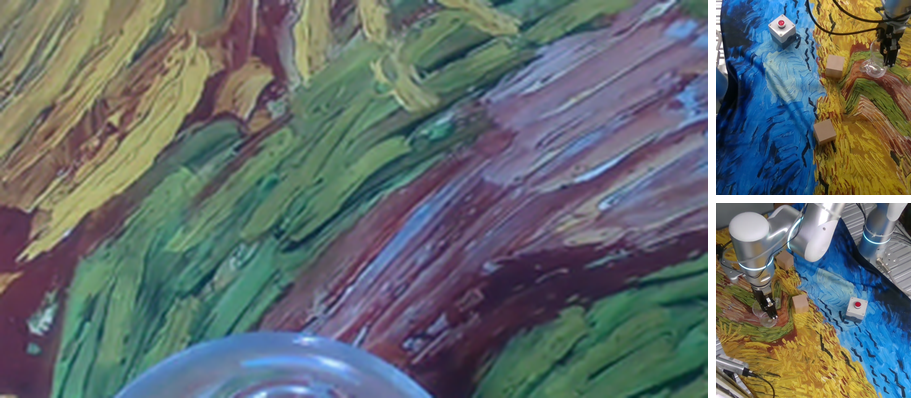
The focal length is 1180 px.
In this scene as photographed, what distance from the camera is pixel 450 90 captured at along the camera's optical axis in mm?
451

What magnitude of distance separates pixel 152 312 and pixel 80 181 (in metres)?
0.06

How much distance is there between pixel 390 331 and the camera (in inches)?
17.32

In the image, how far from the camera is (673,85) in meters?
0.46

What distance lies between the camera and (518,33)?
1.490ft

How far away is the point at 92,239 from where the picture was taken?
0.44m

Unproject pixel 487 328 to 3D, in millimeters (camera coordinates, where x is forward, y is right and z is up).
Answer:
(443, 49, -48)

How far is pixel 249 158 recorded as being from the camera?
0.44 m

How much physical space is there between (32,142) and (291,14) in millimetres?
109

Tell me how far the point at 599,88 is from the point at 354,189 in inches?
3.98

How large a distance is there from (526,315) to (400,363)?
0.05 metres

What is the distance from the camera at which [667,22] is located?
0.46 m

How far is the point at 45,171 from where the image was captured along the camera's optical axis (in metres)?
0.44

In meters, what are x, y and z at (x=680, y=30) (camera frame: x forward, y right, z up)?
(0.457, 0.124, 0.064)

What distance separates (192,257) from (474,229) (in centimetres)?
10.6

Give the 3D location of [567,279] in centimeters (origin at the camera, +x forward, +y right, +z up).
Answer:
(44.6, 8.0, -3.0)

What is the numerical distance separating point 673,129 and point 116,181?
0.692ft

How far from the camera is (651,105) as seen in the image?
17.87 inches
